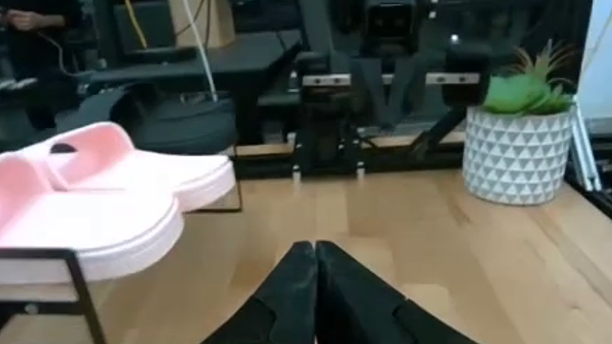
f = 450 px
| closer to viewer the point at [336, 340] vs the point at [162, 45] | The point at [336, 340] |
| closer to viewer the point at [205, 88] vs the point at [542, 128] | The point at [542, 128] |
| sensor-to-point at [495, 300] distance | 46 cm |
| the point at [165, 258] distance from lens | 57 cm |
